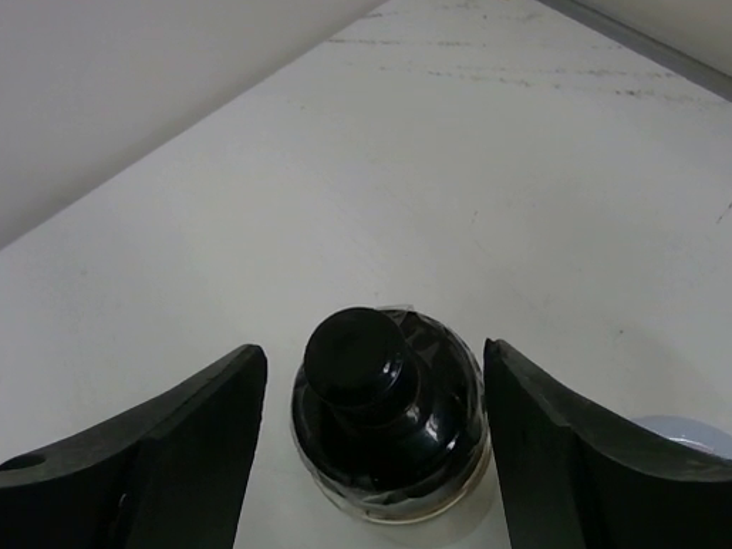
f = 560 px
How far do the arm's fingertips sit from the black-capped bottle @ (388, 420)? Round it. The gap is 0.02 m.
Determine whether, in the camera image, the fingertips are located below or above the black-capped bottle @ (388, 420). In the camera image, the fingertips are above the black-capped bottle @ (388, 420).
